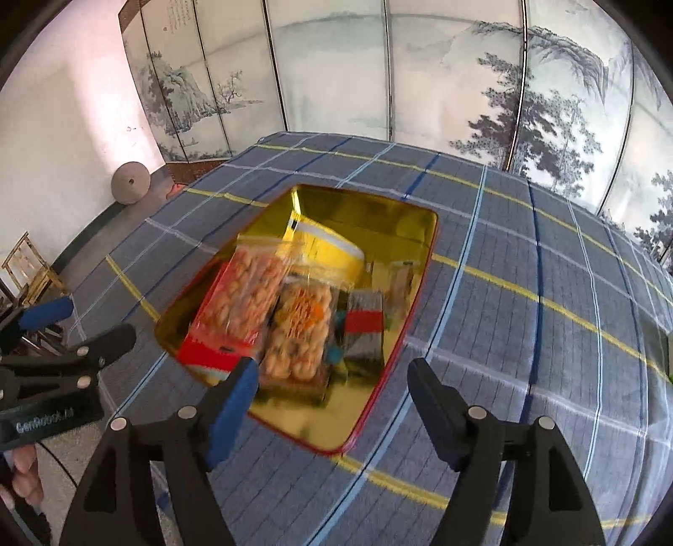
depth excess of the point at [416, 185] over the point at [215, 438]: 12.1 inches
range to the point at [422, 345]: 8.0 inches
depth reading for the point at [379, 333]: 6.8 inches
